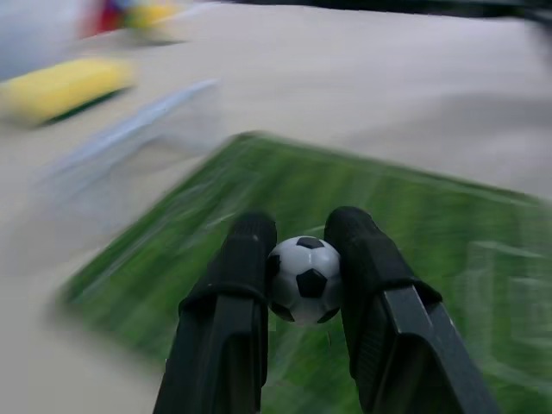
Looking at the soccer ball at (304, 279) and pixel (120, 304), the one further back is pixel (120, 304).
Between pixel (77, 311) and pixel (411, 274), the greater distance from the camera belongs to pixel (77, 311).
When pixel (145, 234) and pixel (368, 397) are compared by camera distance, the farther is pixel (145, 234).
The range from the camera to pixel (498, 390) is thirteen centimetres.
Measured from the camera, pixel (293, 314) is eight centimetres away.
